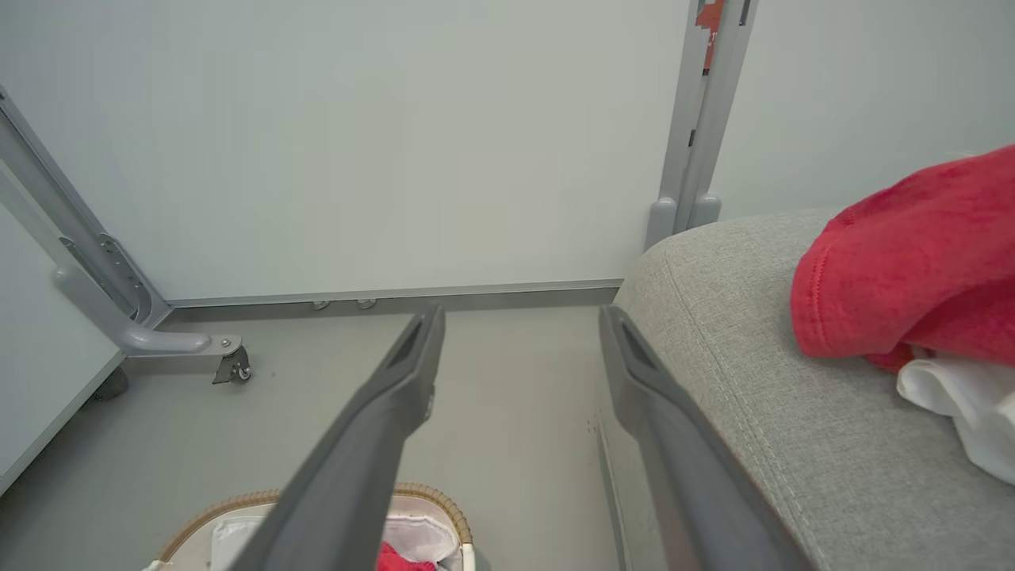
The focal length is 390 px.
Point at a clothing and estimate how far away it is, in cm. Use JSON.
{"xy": [904, 280], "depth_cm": 17.0}
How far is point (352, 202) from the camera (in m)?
0.65
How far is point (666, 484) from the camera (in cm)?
6.6
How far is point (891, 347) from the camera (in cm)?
17.9
